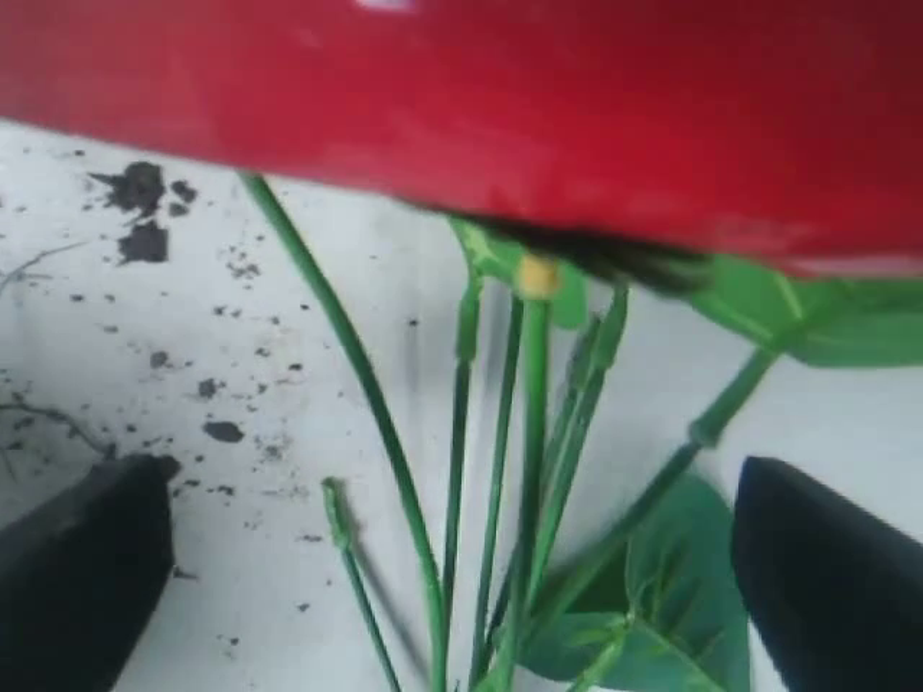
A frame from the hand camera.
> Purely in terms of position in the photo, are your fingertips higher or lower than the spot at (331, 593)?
Higher
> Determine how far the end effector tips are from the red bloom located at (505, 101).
Roughly 85 mm
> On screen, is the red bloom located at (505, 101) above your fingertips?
Yes
